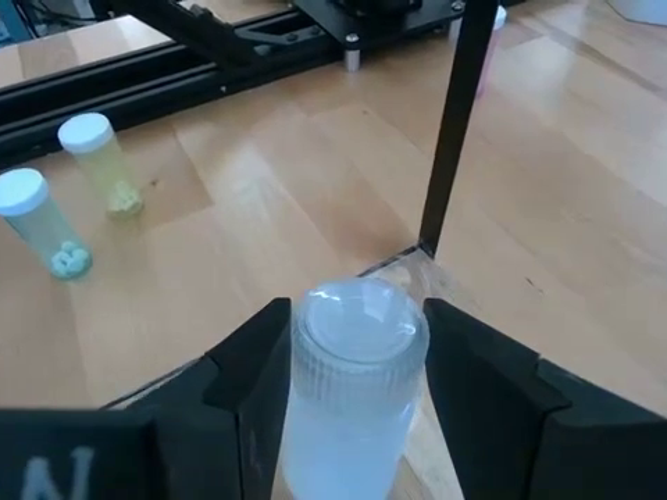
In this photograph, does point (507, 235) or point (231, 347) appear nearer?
point (231, 347)

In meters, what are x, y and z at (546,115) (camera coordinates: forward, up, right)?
(0.338, 0.099, 0.157)

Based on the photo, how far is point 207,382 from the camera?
0.066 m

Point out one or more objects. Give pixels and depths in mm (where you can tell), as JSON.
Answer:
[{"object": "cap", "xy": [360, 322], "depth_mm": 107}, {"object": "clear medicine bottle", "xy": [357, 375]}]

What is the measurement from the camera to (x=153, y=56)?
0.352 meters

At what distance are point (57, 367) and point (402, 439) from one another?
18.3 cm

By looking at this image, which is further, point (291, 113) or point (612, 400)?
point (291, 113)

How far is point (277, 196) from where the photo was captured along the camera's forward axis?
289 millimetres

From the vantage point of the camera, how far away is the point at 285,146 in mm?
321

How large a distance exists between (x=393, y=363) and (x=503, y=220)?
0.198 metres

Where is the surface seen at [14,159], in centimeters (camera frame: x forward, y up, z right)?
(30.7, 6.4, -22.6)

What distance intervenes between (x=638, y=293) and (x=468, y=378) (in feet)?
0.678

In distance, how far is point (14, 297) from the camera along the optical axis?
0.798 feet

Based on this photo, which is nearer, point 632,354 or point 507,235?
point 632,354

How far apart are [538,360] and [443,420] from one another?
2.6cm

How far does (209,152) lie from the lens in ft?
1.042

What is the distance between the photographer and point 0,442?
1.31 inches

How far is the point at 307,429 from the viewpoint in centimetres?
11.6
